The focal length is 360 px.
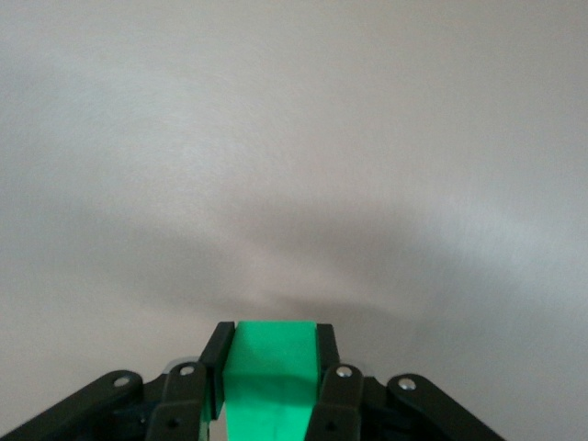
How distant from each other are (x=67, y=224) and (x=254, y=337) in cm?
14.2

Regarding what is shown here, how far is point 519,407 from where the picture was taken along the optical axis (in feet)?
0.707

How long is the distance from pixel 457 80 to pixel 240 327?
7.03 inches

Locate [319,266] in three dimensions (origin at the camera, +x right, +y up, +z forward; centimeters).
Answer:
(1.3, -2.5, 20.8)

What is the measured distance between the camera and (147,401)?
0.356 feet

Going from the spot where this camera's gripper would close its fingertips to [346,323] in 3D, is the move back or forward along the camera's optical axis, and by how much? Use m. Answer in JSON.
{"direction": "forward", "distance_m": 0.047}

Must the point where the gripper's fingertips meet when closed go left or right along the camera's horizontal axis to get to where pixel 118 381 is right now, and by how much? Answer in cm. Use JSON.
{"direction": "left", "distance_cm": 4.5}

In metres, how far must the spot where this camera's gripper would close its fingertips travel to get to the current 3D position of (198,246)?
0.080

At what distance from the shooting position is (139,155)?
203 millimetres

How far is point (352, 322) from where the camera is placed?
0.692ft

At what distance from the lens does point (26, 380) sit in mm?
211

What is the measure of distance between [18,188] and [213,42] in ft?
0.459

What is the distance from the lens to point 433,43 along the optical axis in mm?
201

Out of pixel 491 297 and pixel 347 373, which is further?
pixel 491 297

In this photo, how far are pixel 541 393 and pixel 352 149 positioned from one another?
188 mm

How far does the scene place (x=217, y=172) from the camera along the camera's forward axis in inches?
8.03

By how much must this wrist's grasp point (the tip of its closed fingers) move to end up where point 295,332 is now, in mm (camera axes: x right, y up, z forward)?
(10, 20, -24)

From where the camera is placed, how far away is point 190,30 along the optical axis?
19.9 cm

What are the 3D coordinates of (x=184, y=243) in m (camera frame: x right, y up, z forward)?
(-0.065, -0.011, 0.206)

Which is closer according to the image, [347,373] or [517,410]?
[347,373]

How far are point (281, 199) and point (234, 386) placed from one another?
0.110 metres

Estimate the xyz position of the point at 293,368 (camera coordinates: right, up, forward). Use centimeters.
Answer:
(-0.1, -4.9, 12.1)

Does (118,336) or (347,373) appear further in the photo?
(118,336)

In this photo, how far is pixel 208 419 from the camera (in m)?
0.117
